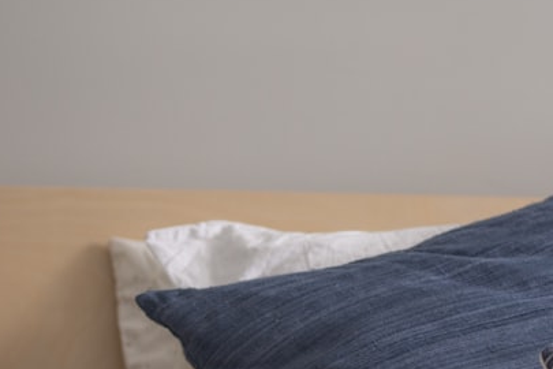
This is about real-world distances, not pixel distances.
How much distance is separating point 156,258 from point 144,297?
0.80 ft

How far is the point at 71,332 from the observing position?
168 cm

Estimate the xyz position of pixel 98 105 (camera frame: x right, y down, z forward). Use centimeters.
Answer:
(-28, -12, 191)

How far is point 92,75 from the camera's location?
75.4 inches

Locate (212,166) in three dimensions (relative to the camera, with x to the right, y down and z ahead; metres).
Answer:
(-0.10, -0.03, 1.92)

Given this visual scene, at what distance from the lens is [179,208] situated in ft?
5.77

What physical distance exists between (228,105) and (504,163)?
17.9 inches

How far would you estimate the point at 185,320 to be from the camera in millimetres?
1301

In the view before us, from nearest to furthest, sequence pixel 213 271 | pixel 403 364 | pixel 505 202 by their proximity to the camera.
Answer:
pixel 403 364
pixel 213 271
pixel 505 202

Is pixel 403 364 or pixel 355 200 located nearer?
pixel 403 364

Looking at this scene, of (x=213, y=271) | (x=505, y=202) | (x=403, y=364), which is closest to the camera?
(x=403, y=364)

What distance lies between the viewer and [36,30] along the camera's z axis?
1.91 meters

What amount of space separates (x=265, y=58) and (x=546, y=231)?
74cm

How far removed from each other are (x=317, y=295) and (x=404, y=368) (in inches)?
5.8

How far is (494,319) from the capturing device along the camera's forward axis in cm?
122

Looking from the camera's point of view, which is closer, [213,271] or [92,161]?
[213,271]

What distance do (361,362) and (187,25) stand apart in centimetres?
90

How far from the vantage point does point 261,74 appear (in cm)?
196

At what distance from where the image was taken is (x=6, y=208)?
1711 mm

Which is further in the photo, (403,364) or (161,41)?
(161,41)

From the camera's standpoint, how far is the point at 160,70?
6.34 ft

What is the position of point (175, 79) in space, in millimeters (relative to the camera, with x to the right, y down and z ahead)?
(-158, -162, 1934)

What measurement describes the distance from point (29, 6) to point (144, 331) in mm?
587
